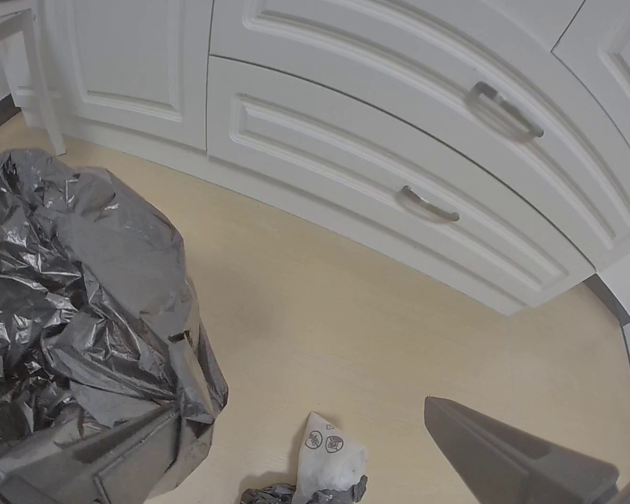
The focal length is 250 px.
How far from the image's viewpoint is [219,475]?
0.726 feet

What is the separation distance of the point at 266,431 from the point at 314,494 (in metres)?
0.11

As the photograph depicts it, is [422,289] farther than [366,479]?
Yes

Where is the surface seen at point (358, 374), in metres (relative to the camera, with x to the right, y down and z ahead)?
(0.071, 0.193, 0.359)

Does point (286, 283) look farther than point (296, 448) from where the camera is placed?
Yes

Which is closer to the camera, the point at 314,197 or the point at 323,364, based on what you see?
the point at 323,364

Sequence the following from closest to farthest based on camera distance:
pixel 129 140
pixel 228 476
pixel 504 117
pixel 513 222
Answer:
pixel 228 476, pixel 504 117, pixel 513 222, pixel 129 140

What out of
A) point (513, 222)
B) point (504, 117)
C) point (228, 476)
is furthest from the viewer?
point (513, 222)

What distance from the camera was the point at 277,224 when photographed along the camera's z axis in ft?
1.60

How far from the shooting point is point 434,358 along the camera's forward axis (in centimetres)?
41.4

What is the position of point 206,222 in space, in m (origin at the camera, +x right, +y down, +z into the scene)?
(-0.203, -0.059, 0.443)

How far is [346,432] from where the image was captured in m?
0.30

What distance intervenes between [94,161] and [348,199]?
604 mm

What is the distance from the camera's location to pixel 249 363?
0.32 meters

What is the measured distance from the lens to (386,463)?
0.28 meters

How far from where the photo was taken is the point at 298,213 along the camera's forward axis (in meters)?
0.51

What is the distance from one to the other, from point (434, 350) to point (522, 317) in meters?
0.40

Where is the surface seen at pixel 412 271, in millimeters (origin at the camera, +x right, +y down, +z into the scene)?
(215, 40, 522)

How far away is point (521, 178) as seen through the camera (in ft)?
0.97

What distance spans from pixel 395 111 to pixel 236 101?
23.4 cm

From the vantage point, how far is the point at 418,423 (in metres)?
0.33

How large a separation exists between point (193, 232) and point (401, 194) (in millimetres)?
369

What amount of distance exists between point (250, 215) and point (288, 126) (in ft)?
0.63
